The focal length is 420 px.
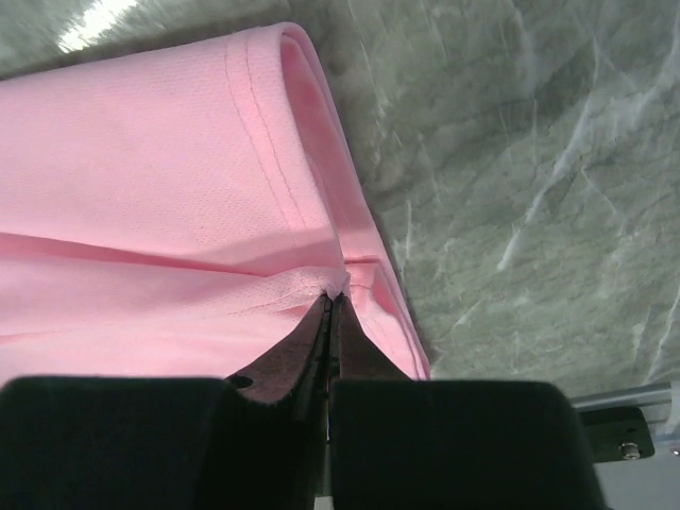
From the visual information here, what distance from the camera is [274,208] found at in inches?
6.30

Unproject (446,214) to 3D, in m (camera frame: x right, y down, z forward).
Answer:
(0.040, -0.016, 0.169)

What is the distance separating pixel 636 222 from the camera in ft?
0.538

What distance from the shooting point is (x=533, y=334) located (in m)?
0.221

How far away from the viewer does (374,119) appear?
0.142 m

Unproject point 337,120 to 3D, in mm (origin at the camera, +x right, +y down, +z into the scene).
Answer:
(-4, -45, 141)

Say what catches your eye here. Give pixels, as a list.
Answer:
- hem [267,139]

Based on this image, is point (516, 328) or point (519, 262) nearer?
point (519, 262)

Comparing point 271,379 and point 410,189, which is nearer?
point 271,379

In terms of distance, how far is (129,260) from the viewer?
7.62 inches

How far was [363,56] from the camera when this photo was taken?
5.03 inches

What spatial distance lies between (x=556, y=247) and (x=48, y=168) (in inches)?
8.14

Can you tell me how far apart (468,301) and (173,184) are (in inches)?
5.63

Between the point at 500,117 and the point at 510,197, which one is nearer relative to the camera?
the point at 500,117

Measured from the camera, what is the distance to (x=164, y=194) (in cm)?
16.2

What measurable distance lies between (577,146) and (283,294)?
0.123 meters

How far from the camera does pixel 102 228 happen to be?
7.04 inches

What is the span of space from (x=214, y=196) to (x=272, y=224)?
25 millimetres
